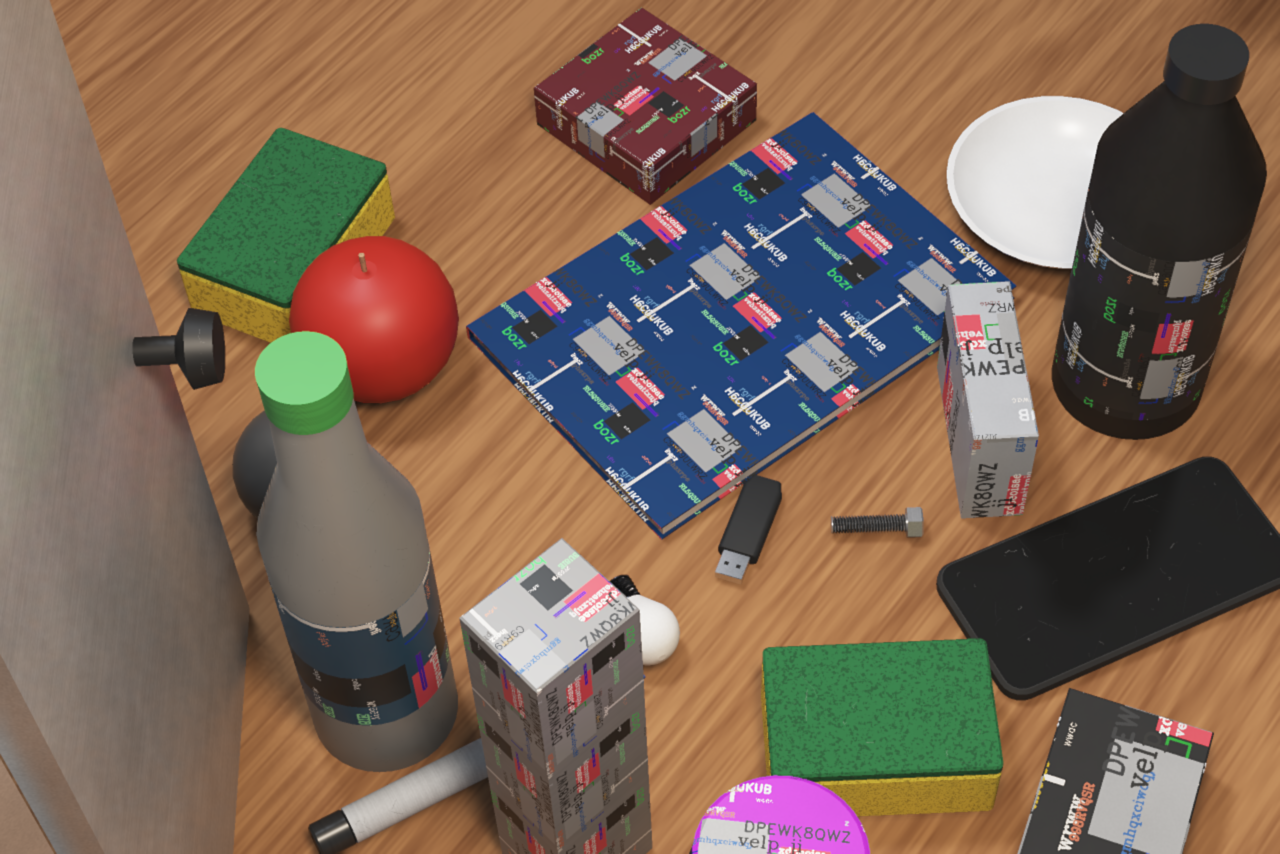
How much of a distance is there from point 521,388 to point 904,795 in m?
0.266

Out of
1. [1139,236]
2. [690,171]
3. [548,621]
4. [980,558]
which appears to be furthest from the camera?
[690,171]

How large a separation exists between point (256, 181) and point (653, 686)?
31.0cm

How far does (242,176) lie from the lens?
1.037m

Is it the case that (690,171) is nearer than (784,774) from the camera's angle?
No

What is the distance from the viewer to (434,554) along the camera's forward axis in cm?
95.9

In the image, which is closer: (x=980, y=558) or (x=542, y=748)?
(x=542, y=748)

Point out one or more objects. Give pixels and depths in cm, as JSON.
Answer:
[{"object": "plug", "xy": [748, 527], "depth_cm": 95.3}, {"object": "bolt", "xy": [882, 523], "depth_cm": 95.1}]

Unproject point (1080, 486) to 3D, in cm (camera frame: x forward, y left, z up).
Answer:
(97.0, -19.2, -2.6)

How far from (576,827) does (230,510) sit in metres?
0.255

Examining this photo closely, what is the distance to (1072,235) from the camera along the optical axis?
3.438 feet

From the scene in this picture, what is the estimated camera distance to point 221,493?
98.0 cm

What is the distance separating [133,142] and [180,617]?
14.95 inches

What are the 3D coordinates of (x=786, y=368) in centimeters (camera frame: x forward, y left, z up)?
(100.0, -6.6, 2.6)

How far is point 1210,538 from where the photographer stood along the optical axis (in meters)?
0.943

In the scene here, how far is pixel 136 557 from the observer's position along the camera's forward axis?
73.5cm

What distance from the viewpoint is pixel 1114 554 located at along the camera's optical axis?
0.940 metres

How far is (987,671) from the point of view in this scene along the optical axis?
87.4cm
